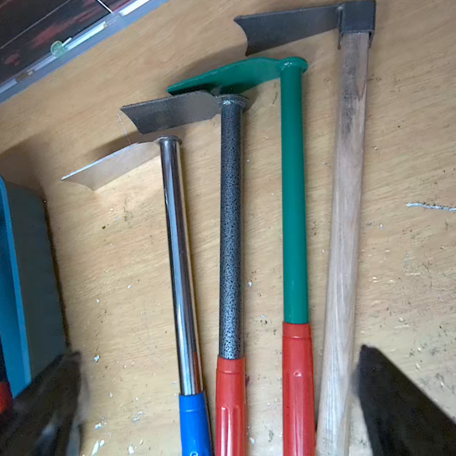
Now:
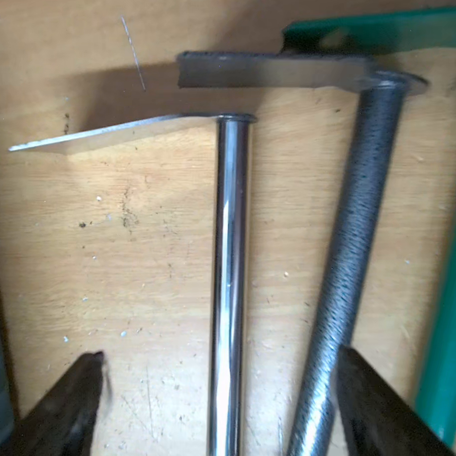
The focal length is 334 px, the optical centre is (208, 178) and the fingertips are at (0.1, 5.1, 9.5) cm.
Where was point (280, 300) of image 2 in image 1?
[211, 237]
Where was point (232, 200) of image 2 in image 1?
[169, 180]
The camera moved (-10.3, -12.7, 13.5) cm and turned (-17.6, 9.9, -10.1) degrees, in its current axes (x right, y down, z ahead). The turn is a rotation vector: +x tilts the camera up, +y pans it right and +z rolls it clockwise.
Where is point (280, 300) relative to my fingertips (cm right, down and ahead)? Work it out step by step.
Match in image 1: (211, 237)
Lens distortion: small
With the camera's turn undone = (211, 237) rotated by (17.6, -9.9, 10.1) degrees = (151, 128)
Shift in y = 128 − 300 = -172 px
Pixels from centre = 128 − 178 = -50 px
Depth = (focal length × move down − pixels from centre × move ahead) / shift = (334 × (-12.7) − (-50) × 13.5) / (-172) = (-4241.8 − (-675)) / (-172) = -3566.8 / (-172) = 20.7 cm
Right of the camera ≈ 4.5 cm
Down from the camera ≈ 7.0 cm
Offset = (right, down, depth) − fingertips = (4.5, 7.0, 20.7) − (0.1, 5.1, 9.5) = (4.4, 1.9, 11.2) cm
Is that point where the fingertips would close? no
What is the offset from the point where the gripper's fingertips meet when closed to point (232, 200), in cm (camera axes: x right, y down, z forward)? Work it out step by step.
Match in image 1: (169, 180)
Lens distortion: small
With the camera's turn undone = (169, 180) rotated by (17.6, -9.9, 10.1) degrees = (115, 59)
Shift in y = 59 − 200 = -141 px
Pixels from centre = 59 − 178 = -119 px
Depth = (focal length × move down − pixels from centre × move ahead) / shift = (334 × (-12.7) − (-119) × 13.5) / (-141) = (-4241.8 − (-1606.5)) / (-141) = -2635.3 / (-141) = 18.7 cm
Right of the camera = (x − centre x) × depth / focal length = (232 − 208) × 18.7 / 334 = 1.3 cm
Down from the camera = (y − centre y) × depth / focal length = (200 − 178) × 18.7 / 334 = 1.2 cm
Offset = (right, down, depth) − fingertips = (1.3, 1.2, 18.7) − (0.1, 5.1, 9.5) = (1.2, -3.9, 9.2) cm
Is that point where the fingertips would close? no
